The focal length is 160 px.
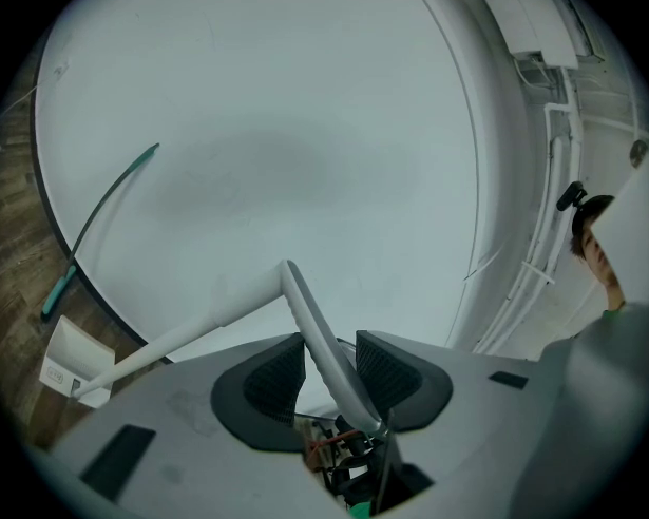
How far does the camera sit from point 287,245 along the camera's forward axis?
53.1 centimetres

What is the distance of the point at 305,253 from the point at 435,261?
2.536ft

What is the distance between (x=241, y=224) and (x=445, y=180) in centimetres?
89.8

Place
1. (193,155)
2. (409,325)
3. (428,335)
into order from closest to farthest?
(193,155) < (409,325) < (428,335)

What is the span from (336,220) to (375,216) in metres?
0.161

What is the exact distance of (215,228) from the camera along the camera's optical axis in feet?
1.418

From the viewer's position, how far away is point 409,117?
16.87 inches

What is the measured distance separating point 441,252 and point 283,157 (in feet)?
3.121

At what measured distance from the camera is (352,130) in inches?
16.33

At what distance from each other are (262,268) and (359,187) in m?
0.441

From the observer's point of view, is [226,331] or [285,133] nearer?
[285,133]

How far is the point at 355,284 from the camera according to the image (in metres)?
0.701

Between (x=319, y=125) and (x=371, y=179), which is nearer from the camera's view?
(x=319, y=125)

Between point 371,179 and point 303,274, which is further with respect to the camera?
point 303,274

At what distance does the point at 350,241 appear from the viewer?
598 millimetres

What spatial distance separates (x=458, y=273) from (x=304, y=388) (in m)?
1.482

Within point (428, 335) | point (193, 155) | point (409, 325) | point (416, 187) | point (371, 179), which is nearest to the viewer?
point (193, 155)

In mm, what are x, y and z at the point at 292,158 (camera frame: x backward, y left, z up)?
(-414, 94, 295)

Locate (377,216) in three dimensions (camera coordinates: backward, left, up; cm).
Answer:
(-58.5, -20.4, 16.6)

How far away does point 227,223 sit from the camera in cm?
43.8

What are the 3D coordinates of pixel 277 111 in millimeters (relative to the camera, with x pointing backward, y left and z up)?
(-335, 134, 413)

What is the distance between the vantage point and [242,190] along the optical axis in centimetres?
41.2

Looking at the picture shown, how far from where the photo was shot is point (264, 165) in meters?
0.399
